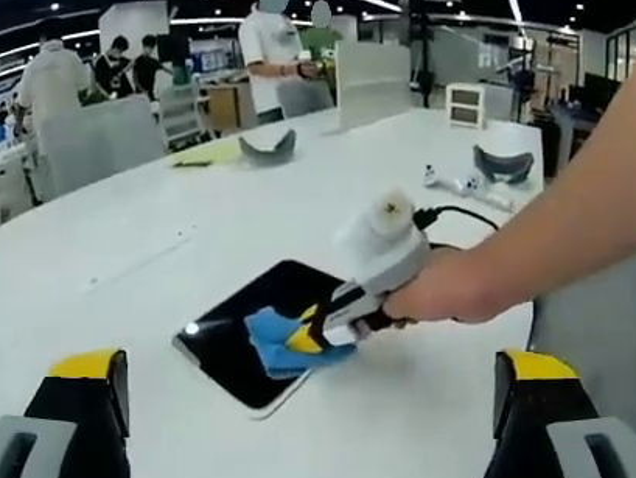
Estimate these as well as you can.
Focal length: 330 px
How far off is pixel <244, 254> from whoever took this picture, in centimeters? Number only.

55.0

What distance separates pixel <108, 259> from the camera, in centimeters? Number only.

53.6

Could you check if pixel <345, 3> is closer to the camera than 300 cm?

nope

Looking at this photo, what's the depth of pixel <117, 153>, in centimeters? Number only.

100.7

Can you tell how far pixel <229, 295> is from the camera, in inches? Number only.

18.1

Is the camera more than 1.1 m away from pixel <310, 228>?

nope

